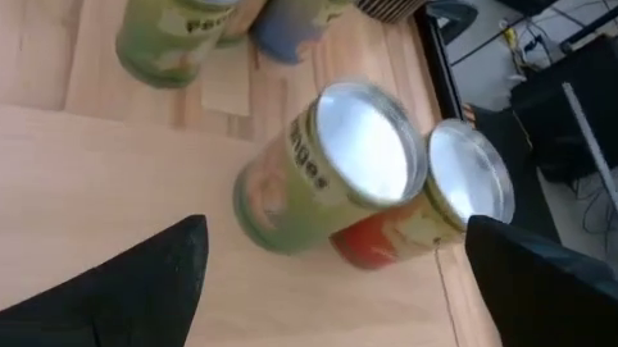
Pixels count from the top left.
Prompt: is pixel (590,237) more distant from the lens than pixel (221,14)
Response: Yes

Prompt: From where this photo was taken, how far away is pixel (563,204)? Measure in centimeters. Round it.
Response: 215 cm

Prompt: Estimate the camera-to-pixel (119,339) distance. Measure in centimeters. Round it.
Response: 6 cm

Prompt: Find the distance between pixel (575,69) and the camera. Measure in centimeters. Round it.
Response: 202 cm

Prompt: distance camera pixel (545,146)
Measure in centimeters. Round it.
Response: 210 cm

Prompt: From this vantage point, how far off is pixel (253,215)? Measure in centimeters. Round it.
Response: 25 cm

